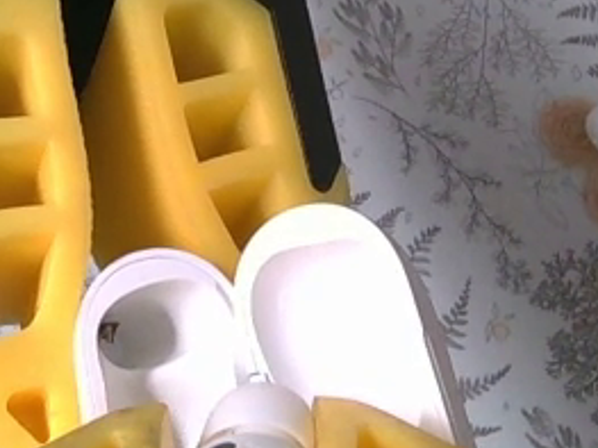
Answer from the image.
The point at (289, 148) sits 12 centimeters from the camera.
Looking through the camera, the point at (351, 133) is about 46 centimeters away.
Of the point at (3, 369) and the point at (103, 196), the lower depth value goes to the point at (3, 369).
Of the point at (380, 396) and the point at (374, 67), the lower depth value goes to the point at (380, 396).
